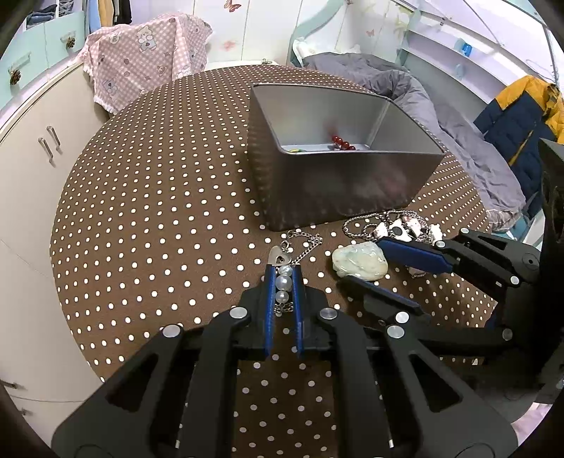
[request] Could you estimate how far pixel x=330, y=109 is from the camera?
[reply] I'd say 7.2 in.
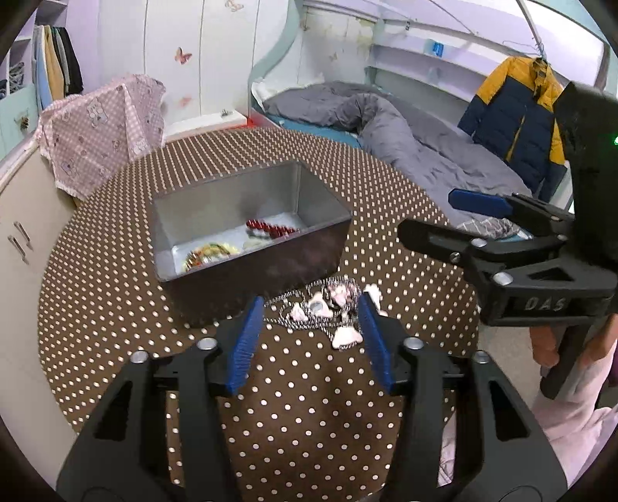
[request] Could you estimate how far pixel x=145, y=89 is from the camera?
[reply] I'd say 33.6 in.
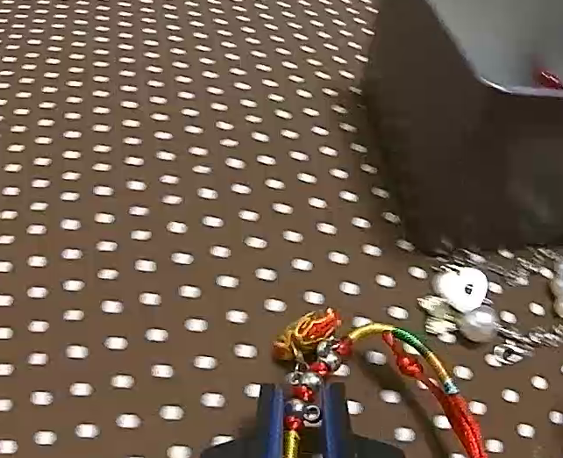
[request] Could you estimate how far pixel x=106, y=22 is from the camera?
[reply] I'd say 10.0 in.
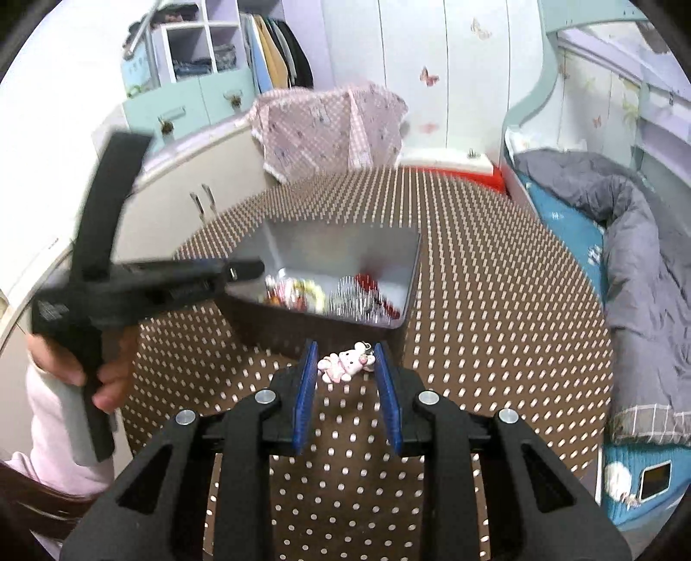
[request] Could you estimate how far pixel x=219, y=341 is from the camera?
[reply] I'd say 8.7 in.
